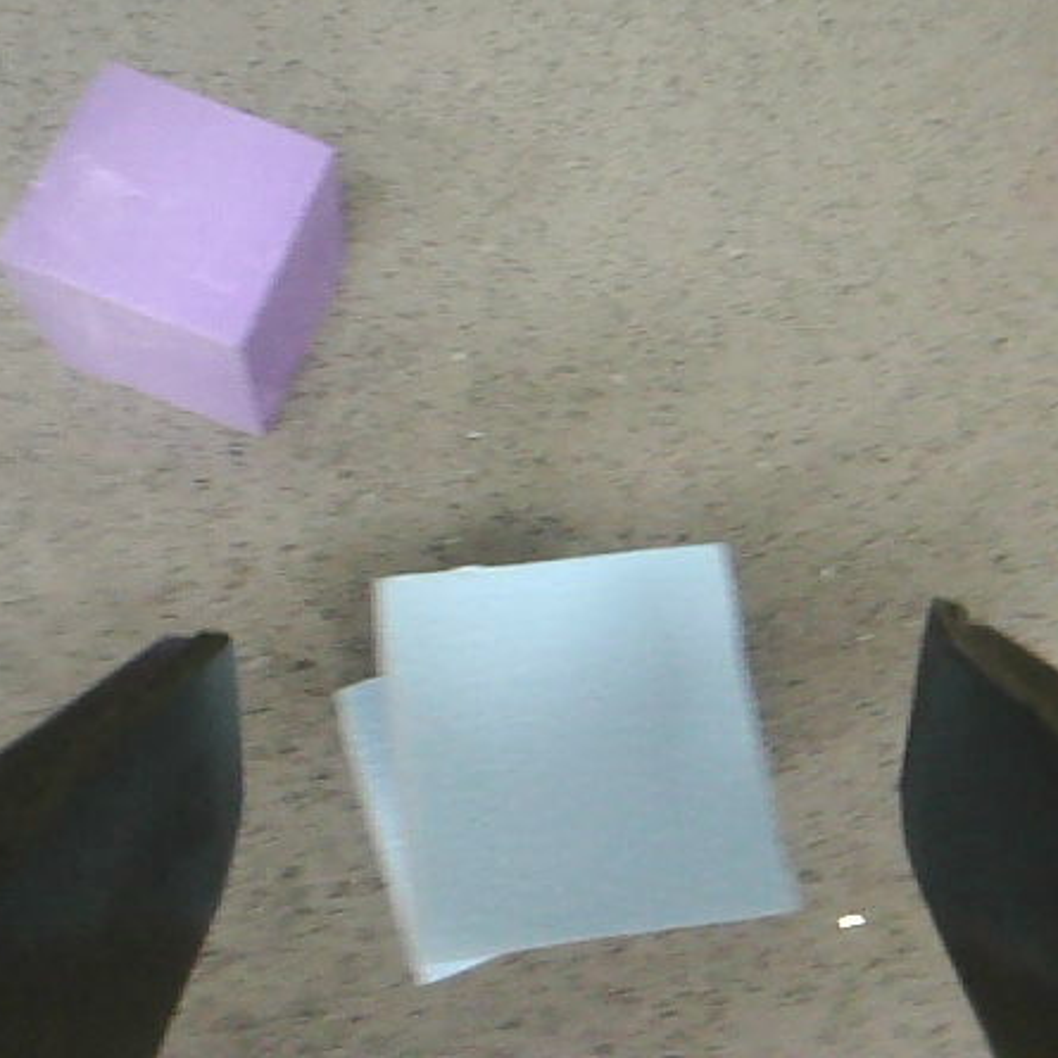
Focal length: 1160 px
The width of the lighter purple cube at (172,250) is 82 mm.
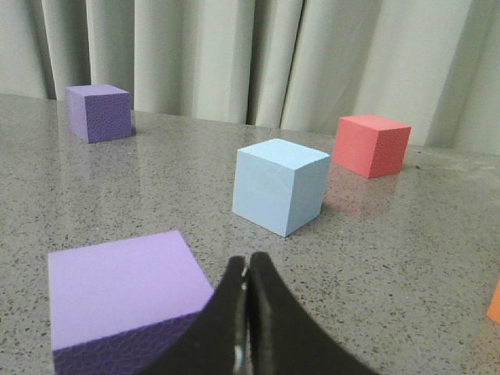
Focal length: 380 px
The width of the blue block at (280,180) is 83 mm.
